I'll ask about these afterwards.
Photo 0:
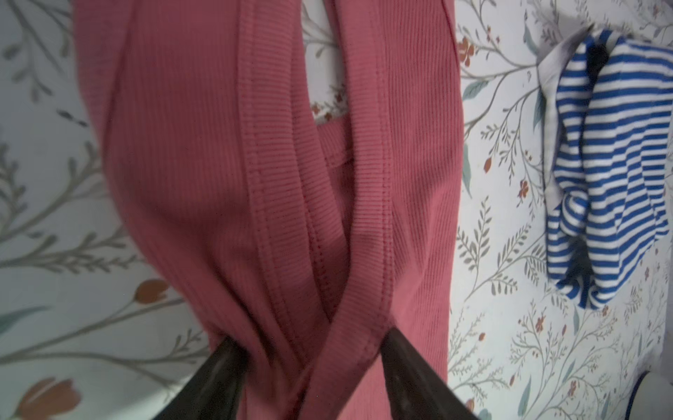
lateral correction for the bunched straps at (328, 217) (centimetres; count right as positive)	0.5
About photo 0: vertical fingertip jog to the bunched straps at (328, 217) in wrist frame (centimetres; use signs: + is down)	-4.1
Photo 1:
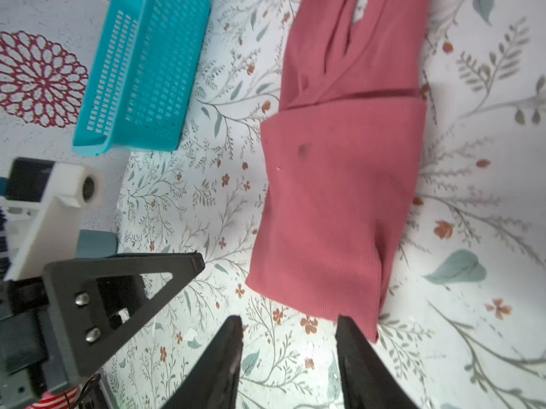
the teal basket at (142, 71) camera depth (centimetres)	33.4
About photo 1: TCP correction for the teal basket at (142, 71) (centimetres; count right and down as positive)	[-21.1, -9.4]
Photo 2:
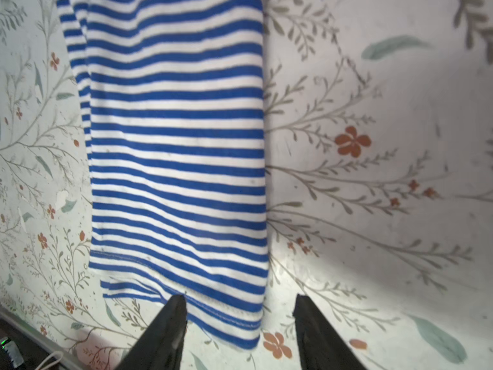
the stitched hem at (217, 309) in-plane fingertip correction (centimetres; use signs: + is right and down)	[-1.4, 4.6]
